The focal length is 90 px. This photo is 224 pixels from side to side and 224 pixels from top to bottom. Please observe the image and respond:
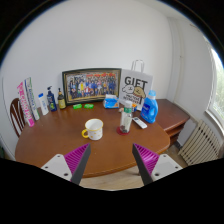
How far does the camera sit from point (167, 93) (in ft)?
4.351

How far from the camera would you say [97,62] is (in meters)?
0.770

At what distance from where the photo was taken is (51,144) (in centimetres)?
39.6

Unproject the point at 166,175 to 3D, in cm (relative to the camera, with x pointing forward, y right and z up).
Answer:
(5.0, 5.0, -5.9)

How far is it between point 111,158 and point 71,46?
96.1 cm

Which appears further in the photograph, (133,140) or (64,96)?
(64,96)

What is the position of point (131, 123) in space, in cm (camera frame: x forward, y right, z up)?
(62.4, 13.8, -8.7)

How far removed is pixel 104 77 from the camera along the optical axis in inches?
32.95

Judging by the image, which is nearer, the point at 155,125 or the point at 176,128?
the point at 155,125

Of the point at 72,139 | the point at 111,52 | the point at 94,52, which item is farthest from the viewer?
the point at 111,52

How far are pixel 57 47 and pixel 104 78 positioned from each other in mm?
624

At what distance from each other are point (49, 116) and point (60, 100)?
0.179m

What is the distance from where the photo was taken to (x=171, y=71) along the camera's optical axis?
1122 mm

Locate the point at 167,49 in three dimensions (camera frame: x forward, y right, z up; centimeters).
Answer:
(88.5, 87.6, 98.8)

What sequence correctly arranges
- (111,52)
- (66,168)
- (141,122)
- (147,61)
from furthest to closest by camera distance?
(147,61), (111,52), (141,122), (66,168)

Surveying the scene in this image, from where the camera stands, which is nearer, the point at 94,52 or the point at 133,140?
the point at 133,140

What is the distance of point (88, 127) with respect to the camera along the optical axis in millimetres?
461

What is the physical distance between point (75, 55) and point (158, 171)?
936mm

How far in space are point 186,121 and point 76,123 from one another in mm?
1492

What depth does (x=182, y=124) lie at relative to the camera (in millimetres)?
994

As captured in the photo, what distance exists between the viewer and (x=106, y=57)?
2.530 ft

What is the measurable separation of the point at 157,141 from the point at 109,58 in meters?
0.859

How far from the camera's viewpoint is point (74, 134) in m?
0.496
